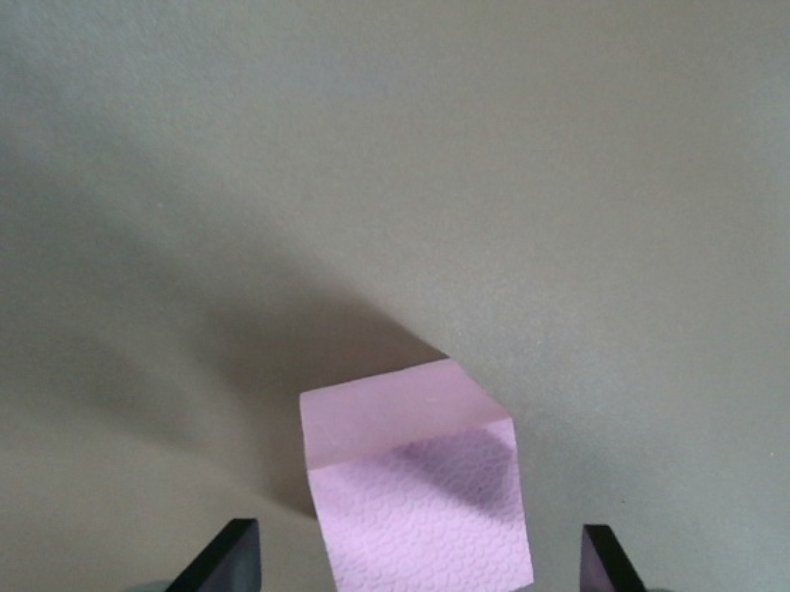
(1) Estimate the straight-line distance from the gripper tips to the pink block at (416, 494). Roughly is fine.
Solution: 0.02m
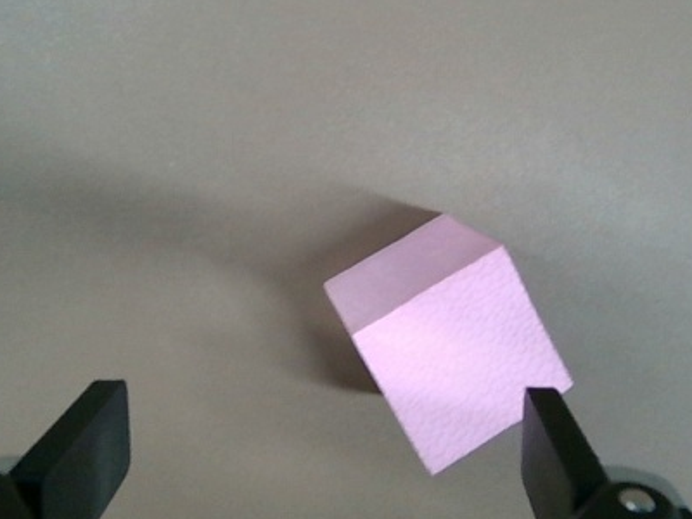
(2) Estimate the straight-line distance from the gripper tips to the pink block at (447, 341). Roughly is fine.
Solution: 0.07m
